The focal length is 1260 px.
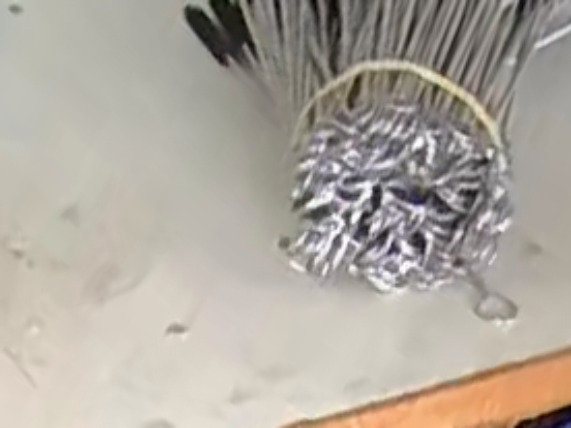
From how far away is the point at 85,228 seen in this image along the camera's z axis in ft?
1.075

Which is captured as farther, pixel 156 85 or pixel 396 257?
pixel 156 85

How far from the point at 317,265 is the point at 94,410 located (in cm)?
6.1

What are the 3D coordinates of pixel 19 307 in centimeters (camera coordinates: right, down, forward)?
(-6.1, 2.1, 29.2)

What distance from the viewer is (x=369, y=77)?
0.933 ft

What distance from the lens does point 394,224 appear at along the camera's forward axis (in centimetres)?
28.0

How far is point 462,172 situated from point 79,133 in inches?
6.15

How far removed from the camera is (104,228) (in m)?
0.326

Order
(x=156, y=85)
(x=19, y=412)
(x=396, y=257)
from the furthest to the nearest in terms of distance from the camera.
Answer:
(x=156, y=85), (x=396, y=257), (x=19, y=412)

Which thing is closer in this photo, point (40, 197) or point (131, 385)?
point (131, 385)

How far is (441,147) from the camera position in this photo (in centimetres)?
26.8

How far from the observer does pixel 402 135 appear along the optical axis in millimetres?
265

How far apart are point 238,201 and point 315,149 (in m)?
0.066

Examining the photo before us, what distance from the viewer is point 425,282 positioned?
289mm

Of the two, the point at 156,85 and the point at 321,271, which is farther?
the point at 156,85

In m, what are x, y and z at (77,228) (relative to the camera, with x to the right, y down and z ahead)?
(-0.053, 0.004, 0.328)

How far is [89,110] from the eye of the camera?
403 mm

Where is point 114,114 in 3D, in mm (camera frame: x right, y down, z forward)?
(-54, -31, 401)

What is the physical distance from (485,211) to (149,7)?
22.1 centimetres

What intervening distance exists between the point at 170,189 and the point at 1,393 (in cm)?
10.2

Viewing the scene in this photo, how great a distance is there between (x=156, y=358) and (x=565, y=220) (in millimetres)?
167

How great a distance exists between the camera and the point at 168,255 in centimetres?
30.7

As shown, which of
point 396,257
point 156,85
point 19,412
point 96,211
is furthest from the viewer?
point 156,85
